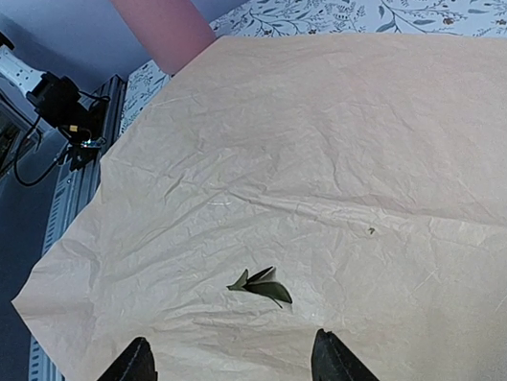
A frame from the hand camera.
Query: How far left or right should I steer the arm to line up with the paper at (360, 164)?
Result: Right: 11.7 cm.
Query: How far ahead along the tool axis is the paper from the TCP?
Result: Approx. 19.7 cm.
